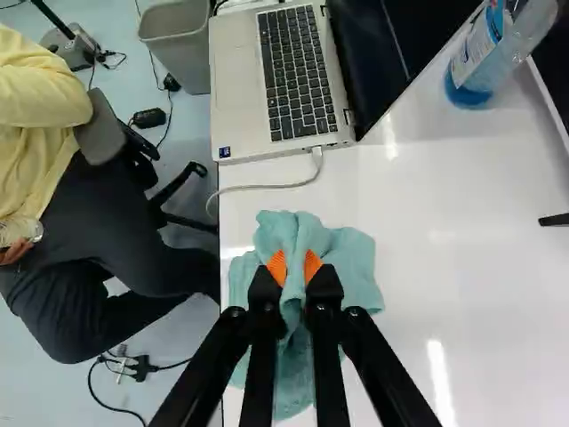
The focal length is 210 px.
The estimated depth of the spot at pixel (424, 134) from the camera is 32.5 cm.
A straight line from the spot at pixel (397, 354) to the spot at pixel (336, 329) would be 20.3 cm long.
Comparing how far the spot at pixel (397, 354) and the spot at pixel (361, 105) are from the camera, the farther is the spot at pixel (361, 105).
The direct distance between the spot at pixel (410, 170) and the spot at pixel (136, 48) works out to 213.4 cm.
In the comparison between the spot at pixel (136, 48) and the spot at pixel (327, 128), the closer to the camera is the spot at pixel (327, 128).
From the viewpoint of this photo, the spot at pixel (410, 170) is 31.3 cm away.
